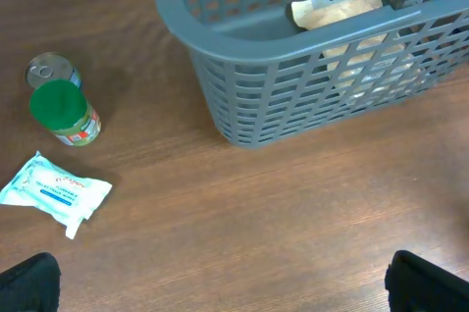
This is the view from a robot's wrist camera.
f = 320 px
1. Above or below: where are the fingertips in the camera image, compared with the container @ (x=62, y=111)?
below
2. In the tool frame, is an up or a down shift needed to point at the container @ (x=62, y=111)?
down
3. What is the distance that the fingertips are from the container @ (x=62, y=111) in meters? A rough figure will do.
0.40 m
